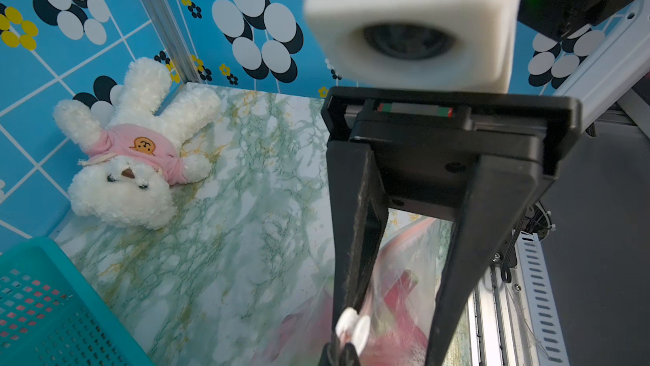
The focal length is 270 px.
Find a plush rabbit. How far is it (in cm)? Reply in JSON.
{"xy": [119, 190], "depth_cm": 41.2}
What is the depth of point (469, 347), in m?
0.371
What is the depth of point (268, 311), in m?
0.397
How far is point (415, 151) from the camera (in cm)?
10.8
